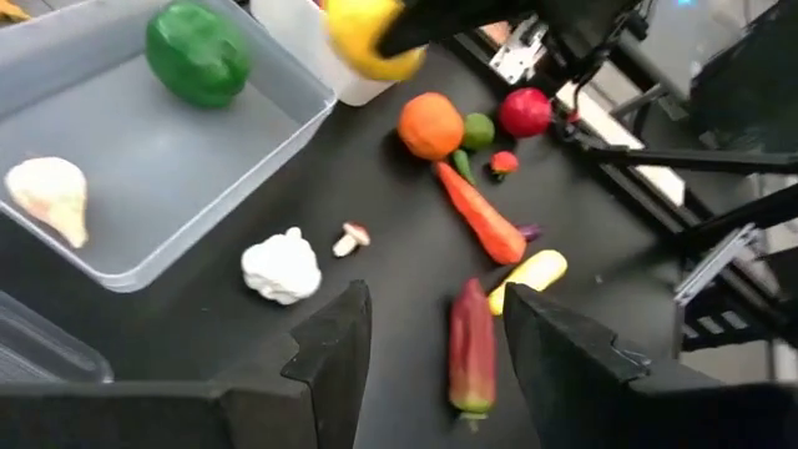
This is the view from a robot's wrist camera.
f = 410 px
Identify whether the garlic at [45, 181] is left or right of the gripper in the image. Left.
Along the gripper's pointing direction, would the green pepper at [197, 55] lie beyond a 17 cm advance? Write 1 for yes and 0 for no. 1
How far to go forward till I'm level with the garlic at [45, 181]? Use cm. 17.5 cm.
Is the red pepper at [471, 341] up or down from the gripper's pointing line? Down.
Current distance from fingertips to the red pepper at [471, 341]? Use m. 0.291 m.
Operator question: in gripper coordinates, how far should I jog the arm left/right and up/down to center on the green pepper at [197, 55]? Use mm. Left by 186 mm and up by 77 mm.
